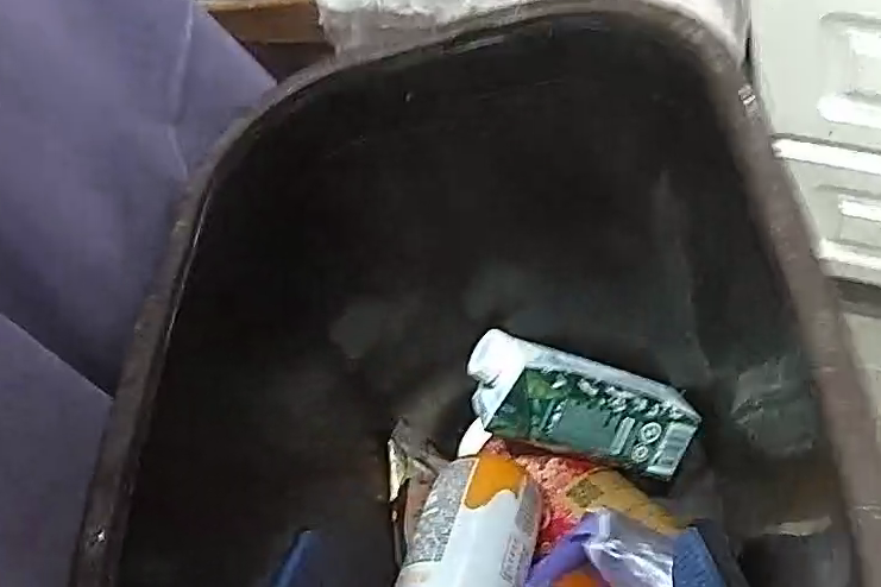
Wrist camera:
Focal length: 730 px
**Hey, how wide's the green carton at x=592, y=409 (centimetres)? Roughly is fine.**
A grasp on the green carton at x=592, y=409 requires a jaw opening of about 5 cm.

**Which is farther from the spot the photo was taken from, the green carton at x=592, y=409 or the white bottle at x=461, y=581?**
Comparing the green carton at x=592, y=409 with the white bottle at x=461, y=581, the object at greater depth is the green carton.

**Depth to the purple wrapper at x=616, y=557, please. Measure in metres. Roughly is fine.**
Seen from the camera, the purple wrapper at x=616, y=557 lies at a depth of 0.30 m.

